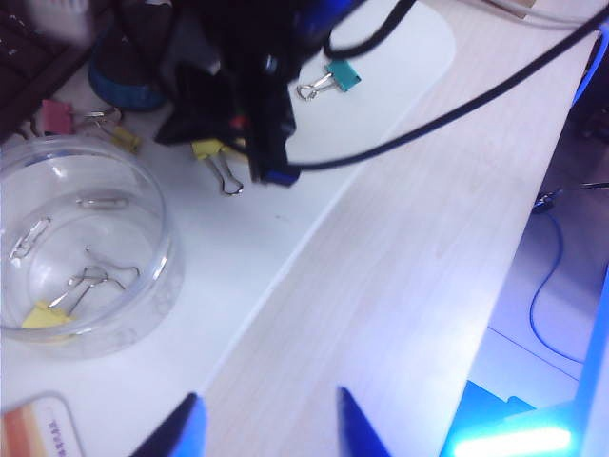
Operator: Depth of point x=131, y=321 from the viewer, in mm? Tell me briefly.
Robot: Along the camera's viewing axis, point x=131, y=321 is 234 mm out.
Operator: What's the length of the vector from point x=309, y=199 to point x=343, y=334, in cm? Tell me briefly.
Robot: The real-world distance between point x=309, y=199 and point x=343, y=334 is approximately 10.6 cm.
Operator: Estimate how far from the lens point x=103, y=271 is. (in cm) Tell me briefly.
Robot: From the viewpoint of this photo, point x=103, y=271 is 25.4 cm away.
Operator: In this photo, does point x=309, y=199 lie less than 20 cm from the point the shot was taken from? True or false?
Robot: false
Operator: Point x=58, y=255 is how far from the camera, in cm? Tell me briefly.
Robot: Point x=58, y=255 lies at roughly 25.4 cm from the camera.
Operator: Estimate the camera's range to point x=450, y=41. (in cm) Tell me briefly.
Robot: From where the picture was taken, point x=450, y=41 is about 38.0 cm away.
